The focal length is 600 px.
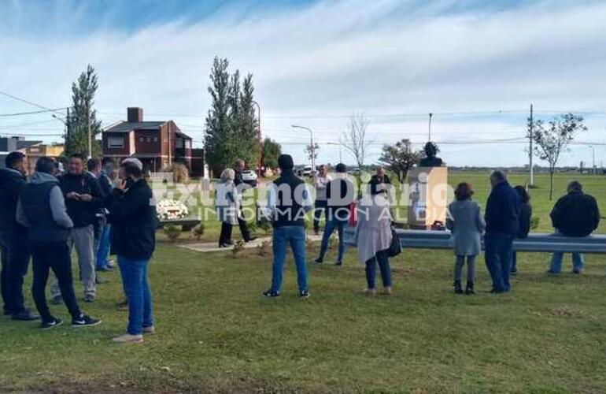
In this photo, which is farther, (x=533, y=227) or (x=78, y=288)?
(x=533, y=227)

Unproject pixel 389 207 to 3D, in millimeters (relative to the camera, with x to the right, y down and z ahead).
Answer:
(1268, 155, 8734)

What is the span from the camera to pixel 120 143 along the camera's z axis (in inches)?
2867

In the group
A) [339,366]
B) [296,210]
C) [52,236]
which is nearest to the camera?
[339,366]

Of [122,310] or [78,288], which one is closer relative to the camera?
[122,310]

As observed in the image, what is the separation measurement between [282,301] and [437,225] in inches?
259

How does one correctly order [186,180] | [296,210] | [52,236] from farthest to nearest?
[186,180] → [296,210] → [52,236]

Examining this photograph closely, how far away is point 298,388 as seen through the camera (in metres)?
4.83

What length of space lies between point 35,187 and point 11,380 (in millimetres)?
2346

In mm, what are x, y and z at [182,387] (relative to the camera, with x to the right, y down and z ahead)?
(-987, 1553, 4895)

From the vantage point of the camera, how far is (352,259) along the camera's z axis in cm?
1143

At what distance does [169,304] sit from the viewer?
7.79m

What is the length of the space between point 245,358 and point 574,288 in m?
5.63

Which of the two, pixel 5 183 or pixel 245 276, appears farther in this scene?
pixel 245 276

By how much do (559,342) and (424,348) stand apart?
1.45m

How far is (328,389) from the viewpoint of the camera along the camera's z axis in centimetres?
480

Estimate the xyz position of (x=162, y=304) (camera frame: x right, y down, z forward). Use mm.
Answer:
(-1825, 1396, 7785)

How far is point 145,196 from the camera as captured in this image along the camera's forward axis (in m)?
6.06

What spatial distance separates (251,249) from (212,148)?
49205mm

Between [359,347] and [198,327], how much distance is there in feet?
6.13

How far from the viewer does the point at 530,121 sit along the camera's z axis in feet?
121

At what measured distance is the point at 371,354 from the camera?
5.74 metres

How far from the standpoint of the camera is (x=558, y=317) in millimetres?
7152
